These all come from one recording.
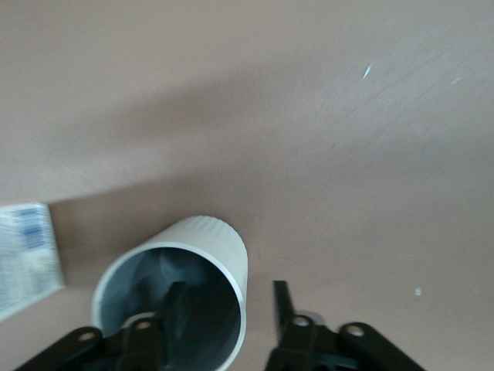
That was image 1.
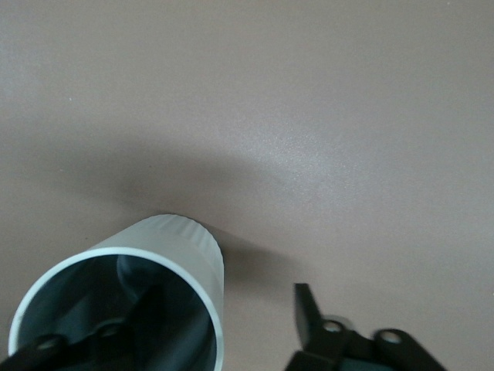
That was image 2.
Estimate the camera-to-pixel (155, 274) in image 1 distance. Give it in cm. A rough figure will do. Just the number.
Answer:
22
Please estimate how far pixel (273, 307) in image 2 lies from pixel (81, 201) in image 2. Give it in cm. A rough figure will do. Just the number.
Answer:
14
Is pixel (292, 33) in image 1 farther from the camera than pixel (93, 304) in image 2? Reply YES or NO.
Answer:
YES
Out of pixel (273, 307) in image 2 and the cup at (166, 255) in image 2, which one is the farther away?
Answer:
pixel (273, 307) in image 2
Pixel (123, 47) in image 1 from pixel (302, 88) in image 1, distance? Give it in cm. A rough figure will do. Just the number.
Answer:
15
